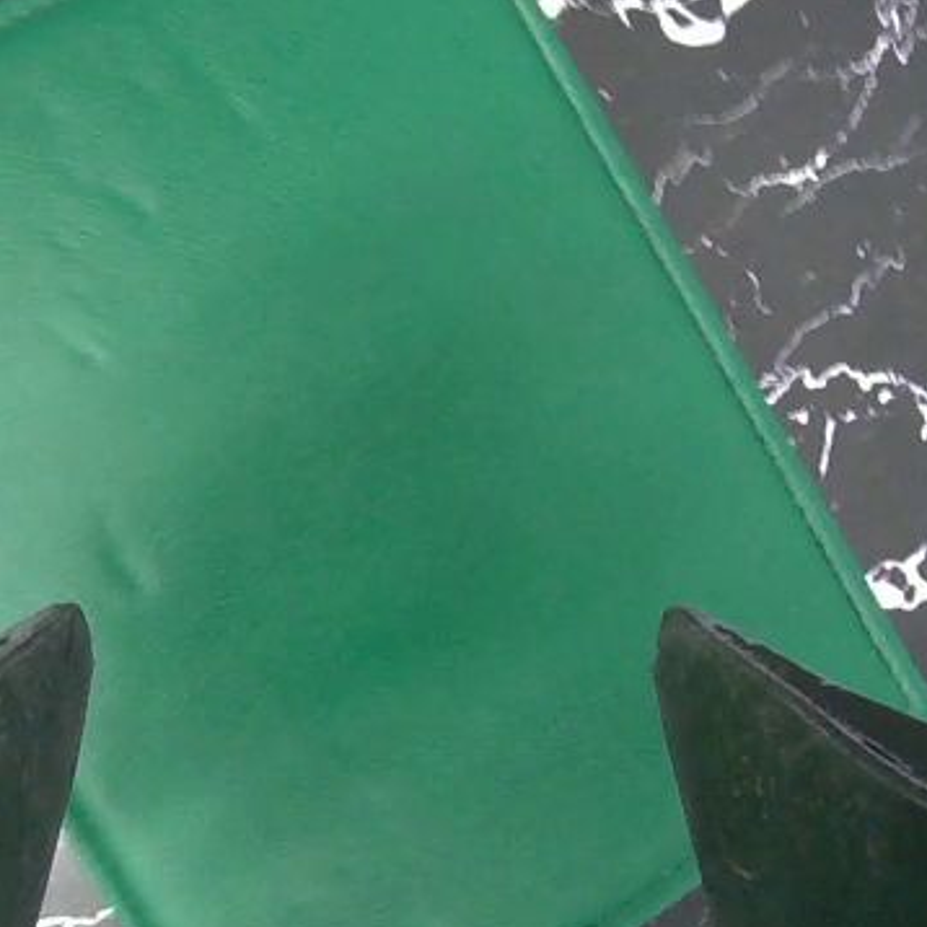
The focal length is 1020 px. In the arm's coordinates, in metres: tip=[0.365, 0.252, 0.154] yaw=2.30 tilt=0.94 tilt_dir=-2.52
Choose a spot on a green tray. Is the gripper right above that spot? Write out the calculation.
Green tray: pixel (234, 299)
Going straight down, the gripper lands at: (334, 612)
Gap right in the image ≈ -0.020 m
Gap up in the image ≈ 0.063 m
Image right, in the arm's axes = (cos(yaw), sin(yaw)) = (cos(2.30), sin(2.30)) = (-0.666, 0.746)
Image up, in the arm's axes = (-sin(yaw), cos(yaw)) = (-0.746, -0.666)
Move = gap right × image right + gap up × image up = -0.020 × (-0.666, 0.746) + 0.063 × (-0.746, -0.666) = (-0.034, -0.057) m
Target = tip + move = (0.365, 0.252) + (-0.034, -0.057) = (0.331, 0.195) m
Distance to move = √((-0.034)² + (-0.057)²) = 0.066 m
Lined up (within 0.02 m)? 0.066 ≥ 0.02, so no
